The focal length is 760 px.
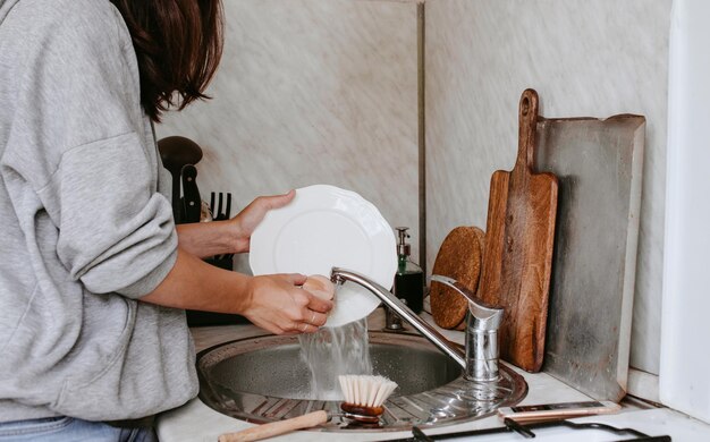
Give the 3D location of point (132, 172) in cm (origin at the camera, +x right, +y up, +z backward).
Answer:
(-25, 5, -85)

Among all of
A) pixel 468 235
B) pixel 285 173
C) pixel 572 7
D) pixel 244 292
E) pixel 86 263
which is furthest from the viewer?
pixel 285 173

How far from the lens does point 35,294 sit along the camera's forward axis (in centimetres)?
88

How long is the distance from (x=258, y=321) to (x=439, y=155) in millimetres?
880

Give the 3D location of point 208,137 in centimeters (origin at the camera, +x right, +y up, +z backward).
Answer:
(-35, 20, -179)

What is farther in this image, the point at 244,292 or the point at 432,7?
the point at 432,7

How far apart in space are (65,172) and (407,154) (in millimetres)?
1203

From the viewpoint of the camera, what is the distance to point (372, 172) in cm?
191

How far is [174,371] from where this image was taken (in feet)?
3.42

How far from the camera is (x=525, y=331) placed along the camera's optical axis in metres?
1.24

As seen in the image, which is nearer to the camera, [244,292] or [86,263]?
[86,263]

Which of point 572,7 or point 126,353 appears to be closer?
point 126,353

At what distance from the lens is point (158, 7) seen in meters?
0.94

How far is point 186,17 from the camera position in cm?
96

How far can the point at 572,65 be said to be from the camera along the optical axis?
4.14 ft

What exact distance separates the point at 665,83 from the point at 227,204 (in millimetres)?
990

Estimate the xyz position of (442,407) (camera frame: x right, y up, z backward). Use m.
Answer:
(0.13, -0.27, -1.11)

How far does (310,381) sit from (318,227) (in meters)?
0.36

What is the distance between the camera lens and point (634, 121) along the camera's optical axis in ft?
3.40

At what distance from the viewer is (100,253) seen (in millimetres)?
844

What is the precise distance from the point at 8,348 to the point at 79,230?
0.16 metres

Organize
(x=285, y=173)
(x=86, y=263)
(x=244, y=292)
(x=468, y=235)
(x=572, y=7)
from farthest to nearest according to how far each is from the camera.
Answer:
1. (x=285, y=173)
2. (x=468, y=235)
3. (x=572, y=7)
4. (x=244, y=292)
5. (x=86, y=263)

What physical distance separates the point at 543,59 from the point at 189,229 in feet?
2.30
